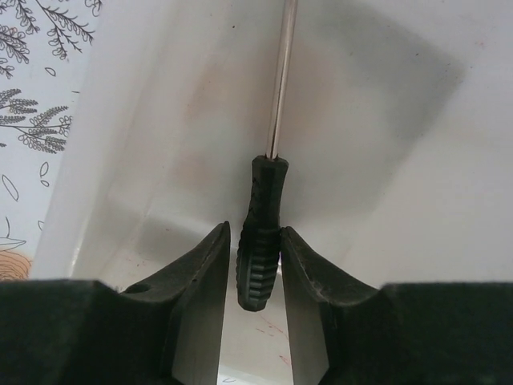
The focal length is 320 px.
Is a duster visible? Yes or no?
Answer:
no
fingers to the whitish translucent bin at 385,160 how far
Answer:
2.7 inches
How far would my fingertips travel in a straight line to get to the screwdriver at 261,233?
Answer:
0.5 inches
